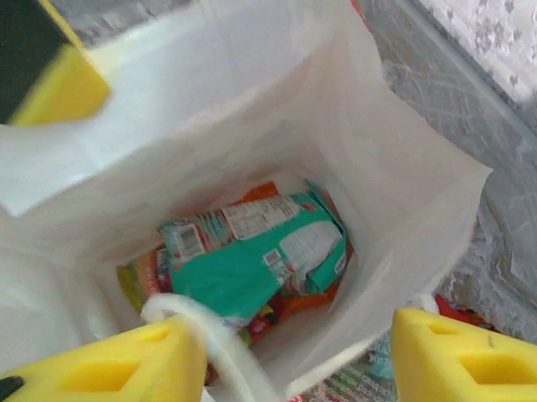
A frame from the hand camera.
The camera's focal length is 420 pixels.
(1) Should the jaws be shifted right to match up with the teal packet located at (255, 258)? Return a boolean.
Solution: False
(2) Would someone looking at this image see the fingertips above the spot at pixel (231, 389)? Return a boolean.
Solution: True
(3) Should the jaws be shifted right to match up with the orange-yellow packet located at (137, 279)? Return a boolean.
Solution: False
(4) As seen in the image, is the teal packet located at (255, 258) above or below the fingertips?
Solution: Above
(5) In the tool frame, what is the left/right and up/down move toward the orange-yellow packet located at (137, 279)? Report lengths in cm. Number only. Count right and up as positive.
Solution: -13.5, -16.6
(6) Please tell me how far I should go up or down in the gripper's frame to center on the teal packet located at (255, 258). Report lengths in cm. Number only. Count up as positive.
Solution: -12.9
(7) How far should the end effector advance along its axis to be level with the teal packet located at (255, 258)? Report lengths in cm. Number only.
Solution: 19.9
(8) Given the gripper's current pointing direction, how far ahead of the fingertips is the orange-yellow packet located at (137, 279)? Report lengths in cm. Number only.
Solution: 21.8
